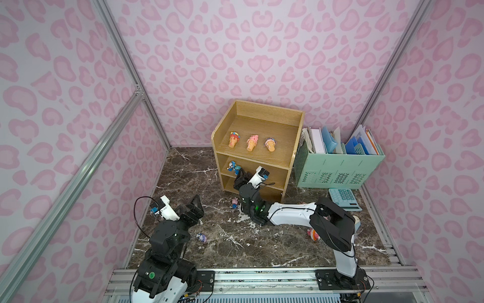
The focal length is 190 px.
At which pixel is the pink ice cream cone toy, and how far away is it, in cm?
(251, 142), 75.7 cm
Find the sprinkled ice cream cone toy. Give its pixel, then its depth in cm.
(234, 137), 77.2 cm
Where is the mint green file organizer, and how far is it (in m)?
(313, 170), 0.909 m
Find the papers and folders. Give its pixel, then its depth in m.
(321, 140), 0.881 m
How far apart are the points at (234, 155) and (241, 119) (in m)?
0.232
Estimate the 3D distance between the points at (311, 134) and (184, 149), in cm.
79.4
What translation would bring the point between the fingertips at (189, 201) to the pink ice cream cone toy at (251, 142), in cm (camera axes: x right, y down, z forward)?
23.1, -22.4, 5.0
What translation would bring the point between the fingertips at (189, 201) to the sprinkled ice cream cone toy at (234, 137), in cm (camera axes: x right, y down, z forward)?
16.3, -24.5, 6.6
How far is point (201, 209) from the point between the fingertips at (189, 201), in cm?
9.0
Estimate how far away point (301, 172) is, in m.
0.933
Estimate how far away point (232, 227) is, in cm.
89.5
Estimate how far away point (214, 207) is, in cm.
96.0
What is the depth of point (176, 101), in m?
1.034
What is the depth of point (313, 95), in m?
1.016
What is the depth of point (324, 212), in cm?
54.5
